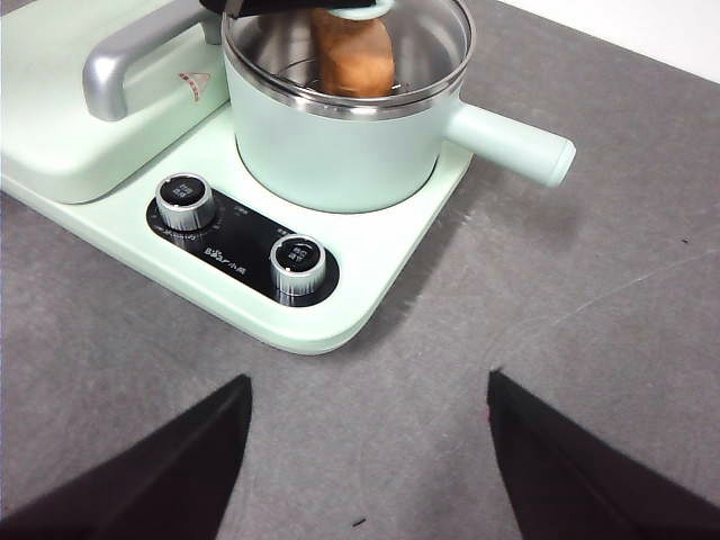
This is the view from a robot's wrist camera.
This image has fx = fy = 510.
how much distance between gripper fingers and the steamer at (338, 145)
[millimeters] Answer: roughly 203 millimeters
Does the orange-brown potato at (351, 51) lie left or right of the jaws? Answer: left
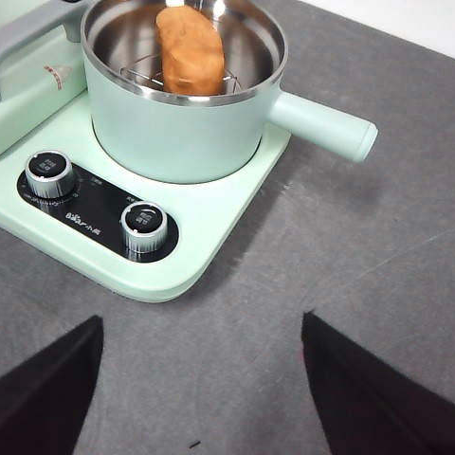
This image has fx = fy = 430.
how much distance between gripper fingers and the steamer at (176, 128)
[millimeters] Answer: roughly 203 millimeters
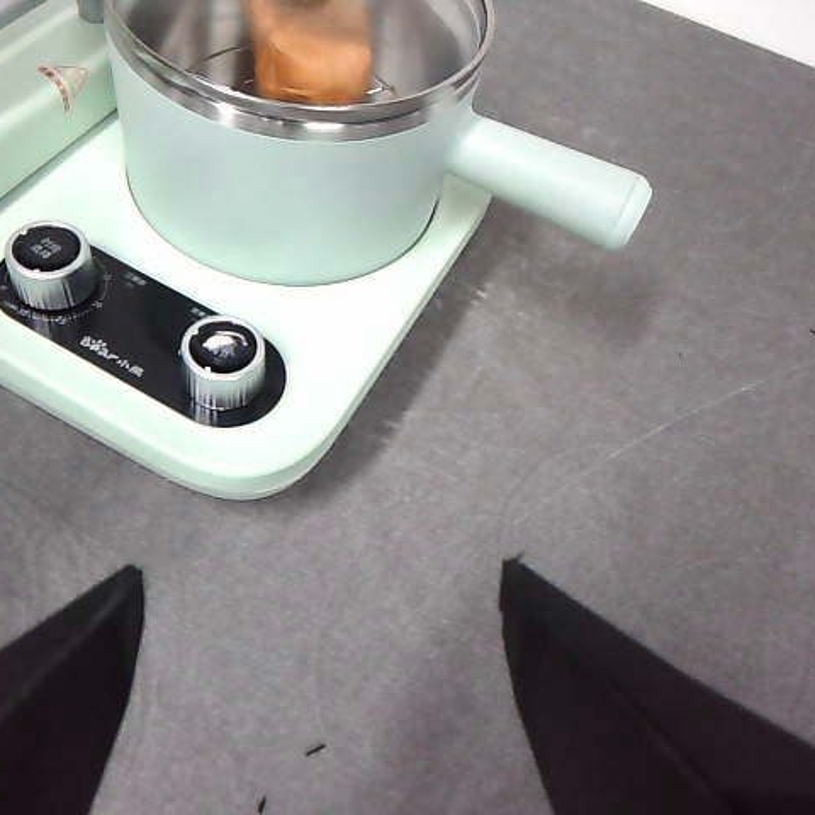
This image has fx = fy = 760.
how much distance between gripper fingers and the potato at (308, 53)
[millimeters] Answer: roughly 254 millimeters
